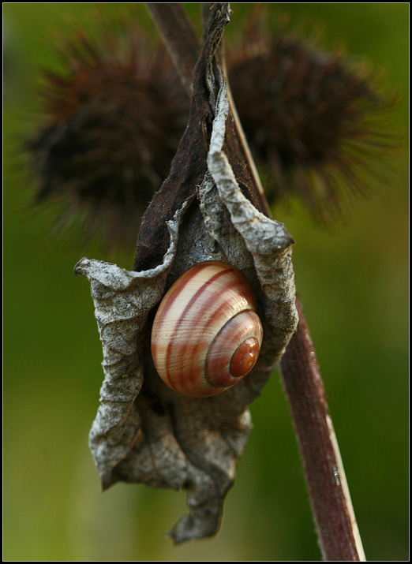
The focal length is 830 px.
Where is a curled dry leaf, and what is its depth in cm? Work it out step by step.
Pixel: (134, 296)
Edges: (174, 536), (225, 8)
Span in the image = sqrt((225 - 174)**2 + (536 - 8)**2) = 530 px
Physical span ~ 7.7 cm
Depth = focal length * physical span / span in the image = 830 * 7.7 / 530 = 12.1 cm
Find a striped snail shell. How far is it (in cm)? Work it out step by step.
Pixel: (207, 330)
Edges: (191, 395), (222, 263)
Span in the image = sqrt((222 - 191)**2 + (395 - 263)**2) = 136 px
Physical span ~ 1.9 cm
Depth = focal length * physical span / span in the image = 830 * 1.9 / 136 = 11.6 cm
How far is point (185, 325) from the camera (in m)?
0.11
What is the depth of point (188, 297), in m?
0.12
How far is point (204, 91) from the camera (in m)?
0.12
